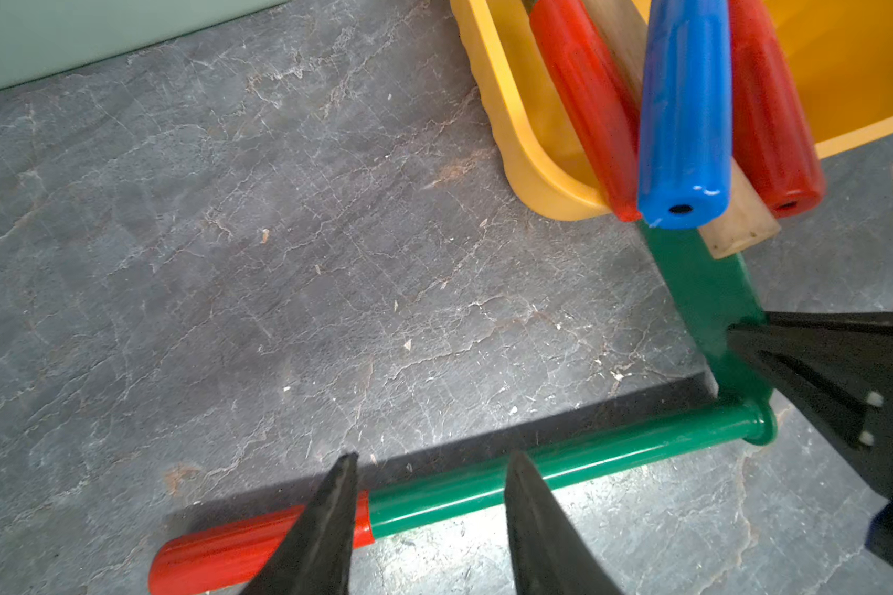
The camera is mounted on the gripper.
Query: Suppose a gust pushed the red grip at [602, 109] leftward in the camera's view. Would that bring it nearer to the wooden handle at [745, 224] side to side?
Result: no
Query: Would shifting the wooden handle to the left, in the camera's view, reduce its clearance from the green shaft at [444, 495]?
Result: yes
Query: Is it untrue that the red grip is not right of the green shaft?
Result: yes
